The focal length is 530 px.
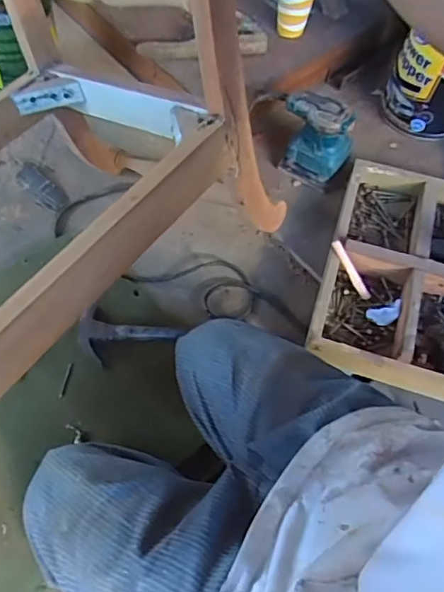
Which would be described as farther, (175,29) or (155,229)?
(175,29)

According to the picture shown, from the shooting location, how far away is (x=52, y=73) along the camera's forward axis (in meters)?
0.745

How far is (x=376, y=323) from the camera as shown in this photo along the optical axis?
2.676 ft

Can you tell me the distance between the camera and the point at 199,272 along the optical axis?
0.863m

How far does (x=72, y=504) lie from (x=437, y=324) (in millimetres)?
561

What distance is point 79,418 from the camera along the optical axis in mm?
724

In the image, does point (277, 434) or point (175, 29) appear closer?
point (277, 434)

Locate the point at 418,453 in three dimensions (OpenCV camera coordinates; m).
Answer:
(0.179, 0.143, 0.497)

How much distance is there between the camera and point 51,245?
849 mm

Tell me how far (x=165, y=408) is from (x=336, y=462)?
29.8 cm

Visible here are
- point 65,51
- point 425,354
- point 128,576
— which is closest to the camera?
point 128,576

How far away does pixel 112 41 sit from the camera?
3.565 feet

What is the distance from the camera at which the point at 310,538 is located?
470 millimetres

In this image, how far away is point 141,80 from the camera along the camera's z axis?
3.444 feet

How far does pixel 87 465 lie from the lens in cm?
58.5

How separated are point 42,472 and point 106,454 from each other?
7.4cm

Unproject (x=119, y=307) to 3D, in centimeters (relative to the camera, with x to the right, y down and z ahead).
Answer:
(-15.6, 1.7, 80.0)

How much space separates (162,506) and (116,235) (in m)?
0.271

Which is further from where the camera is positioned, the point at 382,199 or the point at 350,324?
the point at 382,199

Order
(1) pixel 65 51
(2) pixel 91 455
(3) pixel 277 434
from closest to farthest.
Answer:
1. (3) pixel 277 434
2. (2) pixel 91 455
3. (1) pixel 65 51

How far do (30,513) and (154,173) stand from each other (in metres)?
0.392

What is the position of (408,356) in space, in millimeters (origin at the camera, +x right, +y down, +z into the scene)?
(254, 83, 739)

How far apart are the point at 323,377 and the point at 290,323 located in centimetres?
26.4
